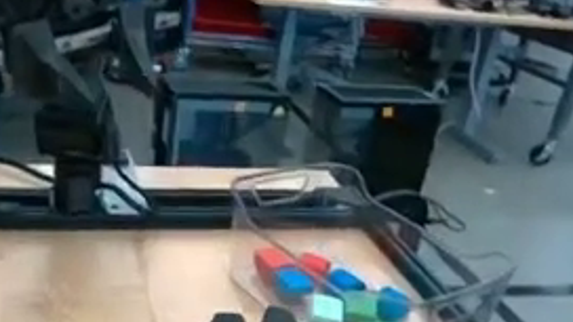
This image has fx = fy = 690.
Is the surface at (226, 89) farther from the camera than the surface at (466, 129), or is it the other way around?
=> The surface at (466, 129).
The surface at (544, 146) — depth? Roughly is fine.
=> 3931 millimeters.
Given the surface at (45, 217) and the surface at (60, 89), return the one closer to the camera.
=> The surface at (60, 89).
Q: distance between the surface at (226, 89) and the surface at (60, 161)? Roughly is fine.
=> 1820 millimeters.
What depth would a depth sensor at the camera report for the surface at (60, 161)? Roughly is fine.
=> 753 millimeters.
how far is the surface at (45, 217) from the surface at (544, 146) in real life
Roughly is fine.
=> 3581 millimeters.
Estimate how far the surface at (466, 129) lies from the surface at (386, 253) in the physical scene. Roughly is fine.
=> 3446 millimeters.
